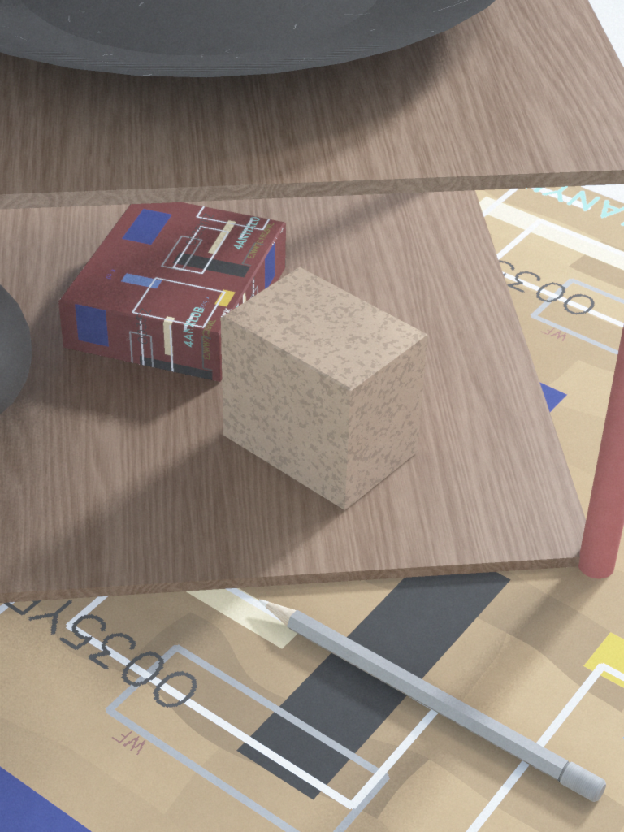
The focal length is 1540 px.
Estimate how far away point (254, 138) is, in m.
0.480
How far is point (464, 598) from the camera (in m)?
0.573
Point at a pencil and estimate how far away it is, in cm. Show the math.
Location: (443, 703)
Opposite edges: (260, 599), (602, 793)
Span in pixels = √((602 - 260)² + (793 - 599)²) = 393 px
Physical span ≈ 14.1 cm
Depth = focal length × physical span / span in pixels = 1540 × 14.1 / 393 = 55.3 cm
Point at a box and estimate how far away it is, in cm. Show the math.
Location: (322, 385)
Opposite edges: (221, 320), (418, 442)
Span in pixels = √((418 - 221)² + (442 - 320)²) = 232 px
Physical span ≈ 9.4 cm
Depth = focal length × physical span / span in pixels = 1540 × 9.4 / 232 = 62.4 cm
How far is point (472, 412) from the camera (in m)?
0.645
